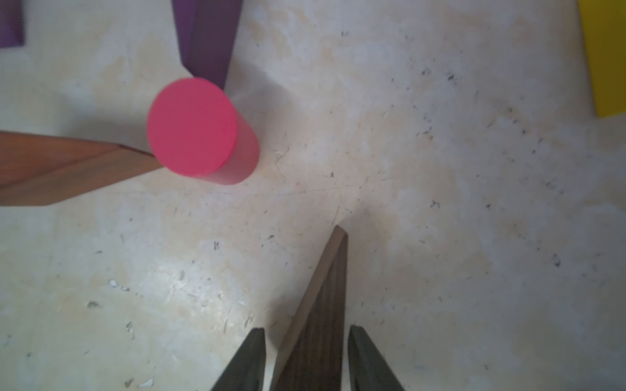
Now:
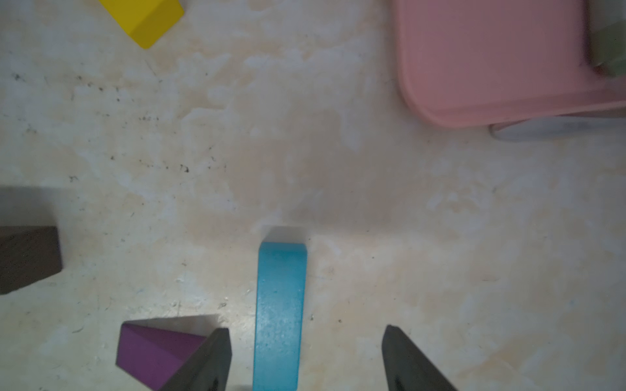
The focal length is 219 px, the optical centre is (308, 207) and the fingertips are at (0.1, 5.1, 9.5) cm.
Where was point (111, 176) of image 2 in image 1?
[476, 223]
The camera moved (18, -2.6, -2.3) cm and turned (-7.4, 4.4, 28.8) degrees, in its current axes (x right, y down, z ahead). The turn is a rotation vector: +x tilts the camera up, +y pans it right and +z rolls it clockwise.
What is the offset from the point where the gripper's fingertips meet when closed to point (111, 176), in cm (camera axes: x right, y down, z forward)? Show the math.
Match in image 1: (476, 223)
Lens distortion: small
Without the rotation = (476, 223) rotated by (7.4, -4.4, -28.8) degrees = (435, 119)
Parallax in x = 435 - 111 = 324 px
Pixels from centre = 435 - 308 = 127 px
Depth = (focal length × move right - pixels from centre × move ahead) / parallax = (219 × 18 - 127 × (-2.3)) / 324 = (3942 - (-292.1)) / 324 = 4234.1 / 324 = 13.1 cm
Right of the camera ≈ -11.8 cm
Down from the camera ≈ -1.7 cm
Offset = (right, down, depth) - fingertips = (-11.8, -1.7, 13.1) - (0.1, 5.1, 9.5) = (-11.9, -6.8, 3.6) cm
Would the fingertips close on that exact spot? no
